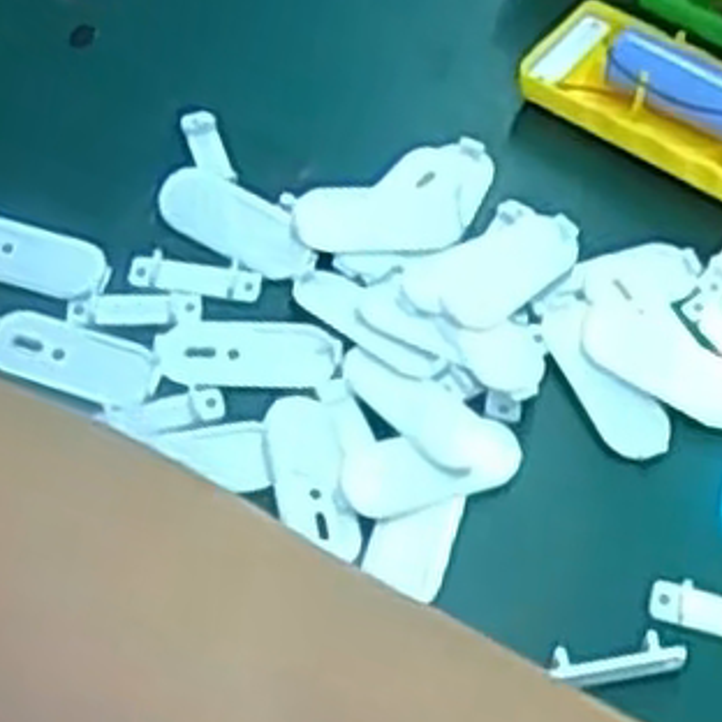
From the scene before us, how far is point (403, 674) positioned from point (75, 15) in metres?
0.288

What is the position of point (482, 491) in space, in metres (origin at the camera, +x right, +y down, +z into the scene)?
(0.031, 0.033, 0.393)

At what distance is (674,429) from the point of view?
0.407 m

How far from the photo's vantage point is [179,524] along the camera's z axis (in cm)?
29.1

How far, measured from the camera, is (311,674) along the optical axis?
0.267 m

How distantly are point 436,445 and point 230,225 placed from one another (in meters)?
0.092

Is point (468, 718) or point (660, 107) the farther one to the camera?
point (660, 107)

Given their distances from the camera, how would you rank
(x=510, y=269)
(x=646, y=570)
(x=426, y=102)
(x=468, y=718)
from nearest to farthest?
1. (x=468, y=718)
2. (x=646, y=570)
3. (x=510, y=269)
4. (x=426, y=102)

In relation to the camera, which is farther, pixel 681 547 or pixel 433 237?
pixel 433 237

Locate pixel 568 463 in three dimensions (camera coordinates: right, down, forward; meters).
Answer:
(0.054, 0.027, 0.403)

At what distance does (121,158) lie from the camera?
0.465m

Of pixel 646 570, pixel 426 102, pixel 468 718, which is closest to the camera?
pixel 468 718

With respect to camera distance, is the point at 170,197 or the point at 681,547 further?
the point at 170,197

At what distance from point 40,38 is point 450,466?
20.2 cm

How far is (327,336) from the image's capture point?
414 mm

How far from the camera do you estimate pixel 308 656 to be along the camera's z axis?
0.883 feet

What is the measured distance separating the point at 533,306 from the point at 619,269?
29 mm

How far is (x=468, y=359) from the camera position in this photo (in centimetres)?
40.7

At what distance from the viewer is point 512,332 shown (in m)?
0.413

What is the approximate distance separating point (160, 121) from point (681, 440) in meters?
0.185

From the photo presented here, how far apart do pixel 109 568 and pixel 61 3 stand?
0.853ft

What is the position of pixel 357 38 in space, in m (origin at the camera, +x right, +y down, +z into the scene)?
(-0.001, -0.104, 0.480)

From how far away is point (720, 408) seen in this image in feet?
1.334
